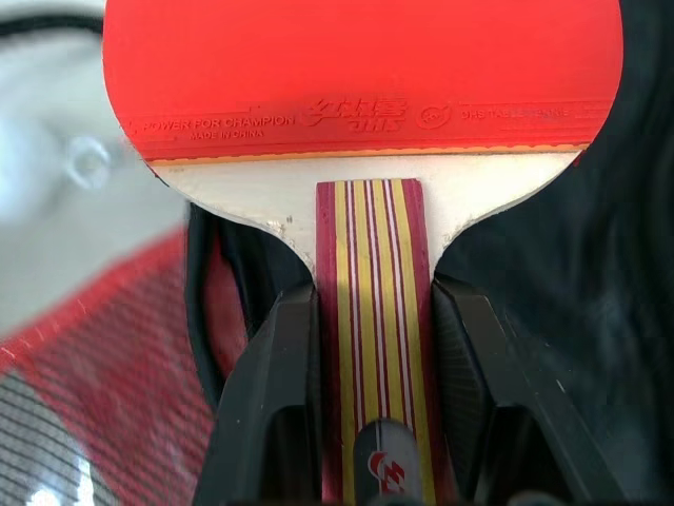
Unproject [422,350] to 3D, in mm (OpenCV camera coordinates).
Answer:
(17, 18, 79)

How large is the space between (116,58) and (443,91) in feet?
0.277

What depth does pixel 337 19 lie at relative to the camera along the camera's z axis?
0.104 meters

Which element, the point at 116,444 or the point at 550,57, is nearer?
the point at 550,57

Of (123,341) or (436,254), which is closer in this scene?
(436,254)

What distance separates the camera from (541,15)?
3.99 inches

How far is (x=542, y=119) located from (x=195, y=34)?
0.091 meters

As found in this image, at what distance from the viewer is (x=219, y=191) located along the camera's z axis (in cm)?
10.2

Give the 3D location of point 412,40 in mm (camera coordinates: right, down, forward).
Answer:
(20, -54, 103)

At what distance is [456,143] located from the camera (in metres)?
0.102

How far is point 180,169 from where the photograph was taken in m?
0.104

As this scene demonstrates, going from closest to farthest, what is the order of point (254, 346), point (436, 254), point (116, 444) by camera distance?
point (254, 346)
point (436, 254)
point (116, 444)

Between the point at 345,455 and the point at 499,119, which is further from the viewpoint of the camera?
the point at 499,119

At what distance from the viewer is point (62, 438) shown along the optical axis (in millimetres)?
160

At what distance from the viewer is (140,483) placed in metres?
0.143

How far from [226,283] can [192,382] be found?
38 mm

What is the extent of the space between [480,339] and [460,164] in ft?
0.168

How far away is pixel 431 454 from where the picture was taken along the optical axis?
73 mm

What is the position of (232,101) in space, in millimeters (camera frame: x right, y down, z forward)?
(-26, -39, 105)

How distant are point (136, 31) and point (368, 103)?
0.207 ft

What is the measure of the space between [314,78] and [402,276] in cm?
5.6

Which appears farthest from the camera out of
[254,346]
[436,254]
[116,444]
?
[116,444]

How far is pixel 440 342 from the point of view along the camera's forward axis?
78 millimetres
